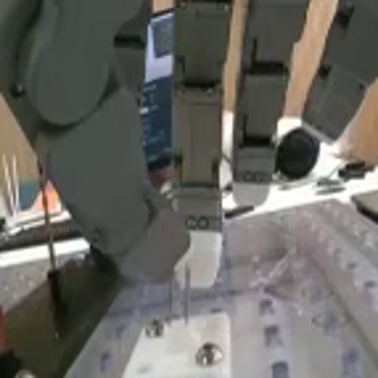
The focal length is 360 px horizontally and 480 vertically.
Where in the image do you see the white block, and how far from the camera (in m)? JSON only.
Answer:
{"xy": [172, 371], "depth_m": 0.125}

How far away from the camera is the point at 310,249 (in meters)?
0.231

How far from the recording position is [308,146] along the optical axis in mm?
900

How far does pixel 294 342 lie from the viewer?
0.140 metres

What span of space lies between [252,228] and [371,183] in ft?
1.577

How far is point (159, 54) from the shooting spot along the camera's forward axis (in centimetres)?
99.7

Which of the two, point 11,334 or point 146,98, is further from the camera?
point 146,98

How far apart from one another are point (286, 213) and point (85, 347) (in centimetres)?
21.8

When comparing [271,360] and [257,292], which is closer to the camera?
[271,360]

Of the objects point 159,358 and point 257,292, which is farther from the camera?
point 257,292

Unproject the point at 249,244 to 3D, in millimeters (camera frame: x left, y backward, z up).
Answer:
(-45, -271, -32)

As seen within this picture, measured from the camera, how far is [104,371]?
149mm

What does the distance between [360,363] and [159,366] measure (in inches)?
2.74

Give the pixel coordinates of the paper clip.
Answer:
(186,294)

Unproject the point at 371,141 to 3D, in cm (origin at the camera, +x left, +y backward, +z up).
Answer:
(-118.3, -235.1, 23.1)

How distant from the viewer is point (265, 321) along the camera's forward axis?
16.0 centimetres

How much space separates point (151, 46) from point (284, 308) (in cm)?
91.3

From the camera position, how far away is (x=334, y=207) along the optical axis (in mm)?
309

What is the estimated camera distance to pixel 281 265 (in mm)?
217
